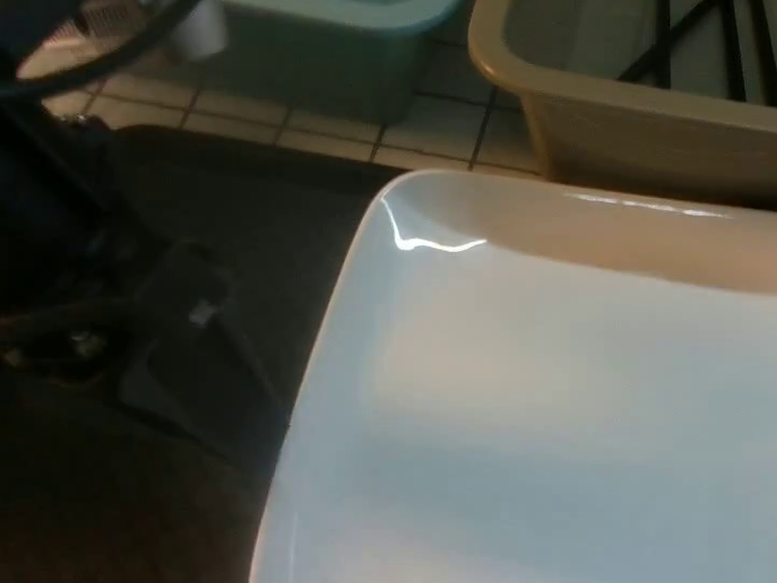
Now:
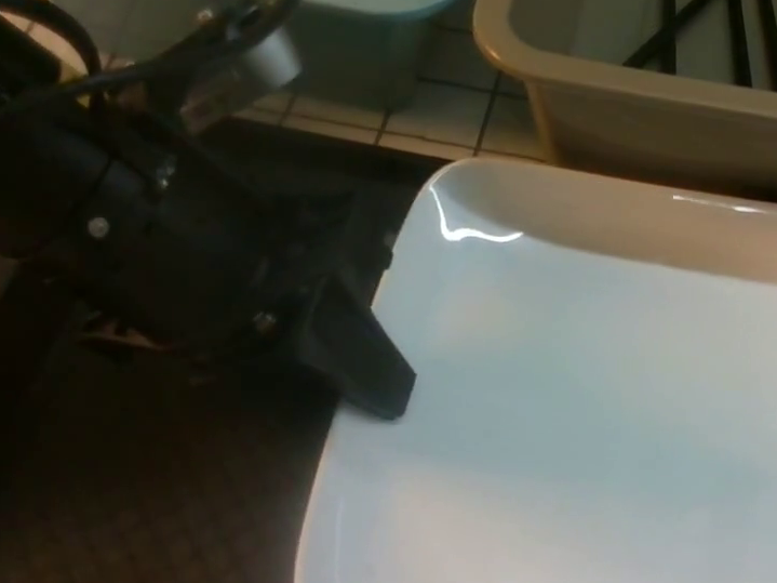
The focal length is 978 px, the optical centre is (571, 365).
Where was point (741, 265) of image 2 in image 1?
[734, 277]
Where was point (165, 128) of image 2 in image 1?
moved
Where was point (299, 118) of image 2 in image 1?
[293, 134]
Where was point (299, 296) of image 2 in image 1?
moved
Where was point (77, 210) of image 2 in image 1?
moved
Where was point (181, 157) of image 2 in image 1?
moved
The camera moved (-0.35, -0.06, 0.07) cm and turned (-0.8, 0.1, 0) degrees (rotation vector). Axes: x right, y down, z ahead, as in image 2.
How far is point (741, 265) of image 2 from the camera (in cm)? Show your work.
In image 1: (734, 277)
Lens distortion: small
Without the rotation = (734, 277) rotated by (0.8, -0.1, 0) degrees = (732, 263)
Parallax in x = 732 - 741 = -9 px, too small to triangulate
Depth by eye: about 43.3 cm
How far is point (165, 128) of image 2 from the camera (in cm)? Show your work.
In image 1: it moved, so can't triangulate
Depth by eye: about 28.6 cm
